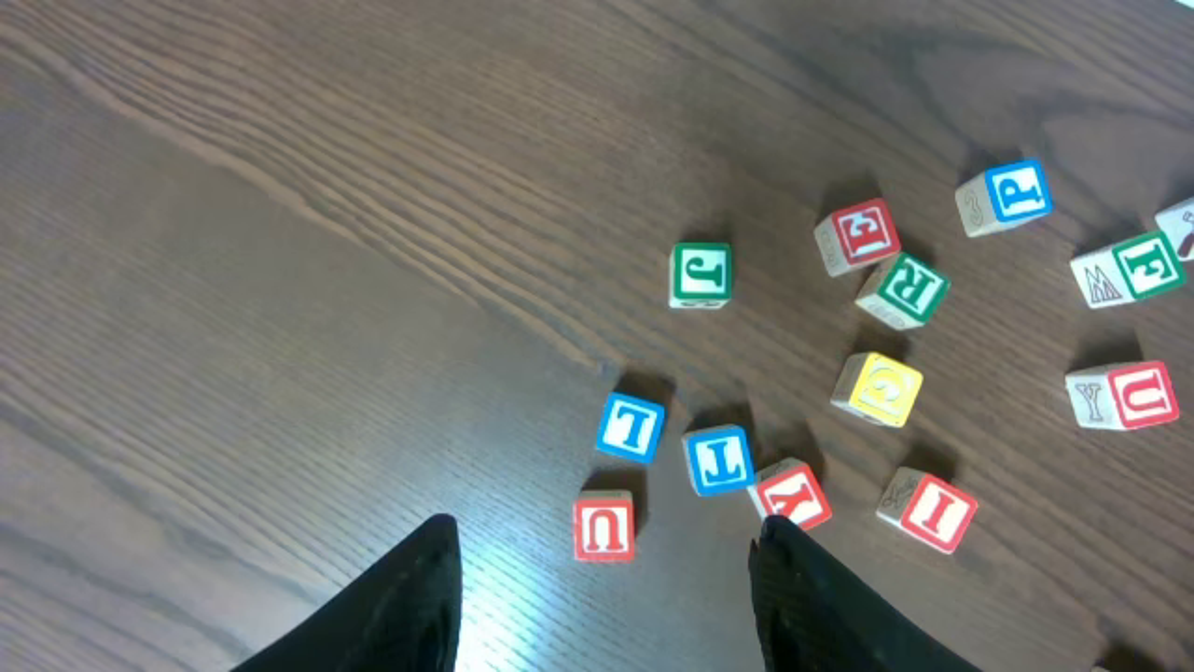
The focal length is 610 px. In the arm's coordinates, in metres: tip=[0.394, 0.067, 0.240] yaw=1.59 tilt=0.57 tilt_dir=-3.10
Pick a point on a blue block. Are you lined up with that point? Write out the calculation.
Blue block: pixel (631, 420)
Where the gripper would land: (604, 452)
Error right in the image: about 0.014 m
Error up in the image: about 0.017 m
Image right, in the arm's axes = (cos(yaw), sin(yaw)) = (cos(1.59), sin(1.59)) = (-0.019, 1.000)
Image up, in the arm's axes = (-sin(yaw), cos(yaw)) = (-1.000, -0.019)
Move = error right * image right + error up * image up = 0.014 * (-0.019, 1.000) + 0.017 * (-1.000, -0.019) = (-0.017, 0.014) m
Goal = tip + move = (0.394, 0.067) + (-0.017, 0.014) = (0.377, 0.081) m
Distance to move = sqrt((-0.017)^2 + 0.014^2) = 0.022 m
Lined up (within 0.02 m)? 0.022 >= 0.02, so no
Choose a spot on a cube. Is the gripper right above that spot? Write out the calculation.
Cube: pixel (877, 391)
Where the gripper would land: (604, 452)
Error right in the image: about 0.140 m
Error up in the image: about 0.032 m
Image right, in the arm's axes = (cos(yaw), sin(yaw)) = (cos(1.59), sin(1.59)) = (-0.019, 1.000)
Image up, in the arm's axes = (-sin(yaw), cos(yaw)) = (-1.000, -0.019)
Move = error right * image right + error up * image up = 0.140 * (-0.019, 1.000) + 0.032 * (-1.000, -0.019) = (-0.035, 0.139) m
Goal = tip + move = (0.394, 0.067) + (-0.035, 0.139) = (0.359, 0.206) m
Distance to move = sqrt((-0.035)^2 + 0.139^2) = 0.143 m
Lined up (within 0.02 m)? 0.143 >= 0.02, so no
